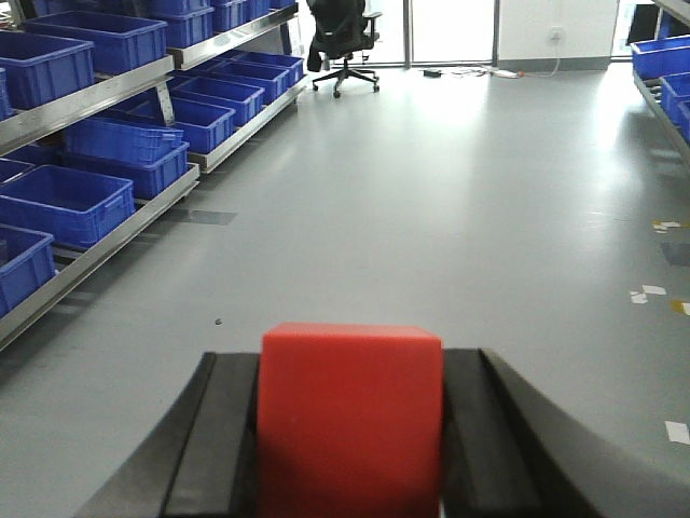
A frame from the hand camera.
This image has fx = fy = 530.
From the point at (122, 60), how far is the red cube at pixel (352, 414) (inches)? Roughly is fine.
90 in.
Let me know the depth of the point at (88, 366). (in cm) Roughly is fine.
171 cm.
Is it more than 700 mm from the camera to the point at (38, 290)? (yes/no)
Yes.
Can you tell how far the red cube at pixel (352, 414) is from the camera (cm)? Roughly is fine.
9 cm.
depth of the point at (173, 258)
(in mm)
2262 mm.
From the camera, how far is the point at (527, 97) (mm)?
3661 mm.
